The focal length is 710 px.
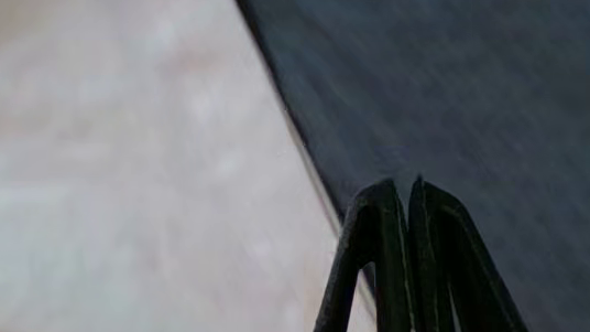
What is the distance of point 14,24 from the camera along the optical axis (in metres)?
0.233

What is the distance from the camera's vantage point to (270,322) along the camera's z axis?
217 mm

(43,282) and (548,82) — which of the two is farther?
(43,282)

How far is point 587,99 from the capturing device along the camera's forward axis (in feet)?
0.558

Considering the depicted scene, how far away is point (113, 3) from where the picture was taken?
222 mm

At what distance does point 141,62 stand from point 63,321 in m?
0.088

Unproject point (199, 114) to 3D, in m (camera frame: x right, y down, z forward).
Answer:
(-0.028, -0.015, 0.218)

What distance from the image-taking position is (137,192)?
22.9 centimetres

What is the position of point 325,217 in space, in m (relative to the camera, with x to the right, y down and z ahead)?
(0.009, 0.015, 0.204)

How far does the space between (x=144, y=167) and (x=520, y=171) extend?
0.116 metres

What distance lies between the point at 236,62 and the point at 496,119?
0.253 ft

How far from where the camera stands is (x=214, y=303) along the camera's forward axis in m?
0.220

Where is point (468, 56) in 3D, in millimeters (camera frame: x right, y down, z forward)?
(44, -27, 179)

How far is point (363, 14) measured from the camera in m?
0.191

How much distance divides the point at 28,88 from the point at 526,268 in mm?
165

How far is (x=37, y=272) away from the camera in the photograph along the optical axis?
0.238 metres

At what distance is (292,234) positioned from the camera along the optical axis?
0.210m

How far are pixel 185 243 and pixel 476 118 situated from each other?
0.324 feet

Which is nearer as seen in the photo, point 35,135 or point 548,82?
point 548,82

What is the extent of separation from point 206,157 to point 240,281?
4.0 centimetres
